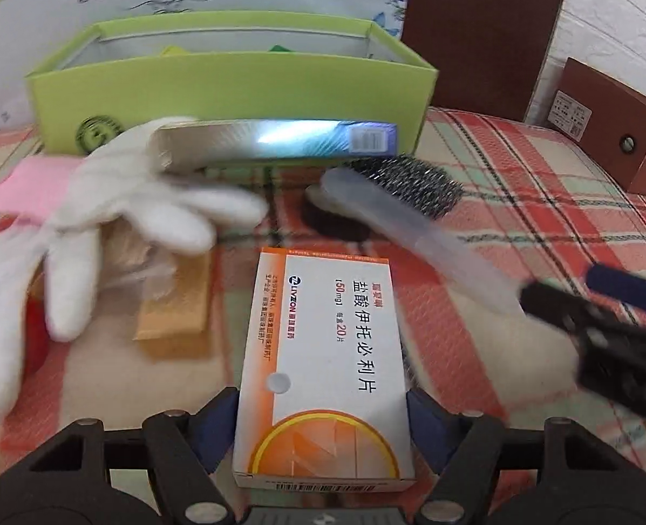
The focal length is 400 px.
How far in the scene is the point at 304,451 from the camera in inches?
4.66

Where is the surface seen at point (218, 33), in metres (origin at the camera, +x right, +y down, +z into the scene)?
(-0.097, -0.219, 0.326)

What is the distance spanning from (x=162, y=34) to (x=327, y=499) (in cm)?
38.8

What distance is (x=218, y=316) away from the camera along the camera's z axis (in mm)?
185

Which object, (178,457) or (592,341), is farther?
(592,341)

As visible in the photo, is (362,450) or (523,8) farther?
(523,8)

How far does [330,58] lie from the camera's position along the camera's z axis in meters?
0.227

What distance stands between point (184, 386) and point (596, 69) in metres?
0.654

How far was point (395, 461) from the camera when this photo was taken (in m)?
0.118

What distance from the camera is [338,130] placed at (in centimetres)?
21.8

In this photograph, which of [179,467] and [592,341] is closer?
[179,467]

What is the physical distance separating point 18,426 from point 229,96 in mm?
218

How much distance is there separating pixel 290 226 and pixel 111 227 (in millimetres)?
104

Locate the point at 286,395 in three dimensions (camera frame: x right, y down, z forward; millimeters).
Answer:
(-13, 46, 132)

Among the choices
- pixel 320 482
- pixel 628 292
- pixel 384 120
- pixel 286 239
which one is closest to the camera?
pixel 320 482

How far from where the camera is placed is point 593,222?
314 mm

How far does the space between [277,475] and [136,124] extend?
22.5cm

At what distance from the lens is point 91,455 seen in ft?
0.230

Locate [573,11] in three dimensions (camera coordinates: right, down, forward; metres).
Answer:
(0.332, -0.348, 0.382)

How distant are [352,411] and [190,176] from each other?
0.440 feet

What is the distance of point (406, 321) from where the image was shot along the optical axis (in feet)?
0.654

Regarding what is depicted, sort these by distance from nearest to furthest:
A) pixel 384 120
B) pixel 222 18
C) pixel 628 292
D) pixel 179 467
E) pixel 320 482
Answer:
pixel 179 467 → pixel 320 482 → pixel 628 292 → pixel 384 120 → pixel 222 18

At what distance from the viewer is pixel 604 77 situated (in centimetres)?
36.9
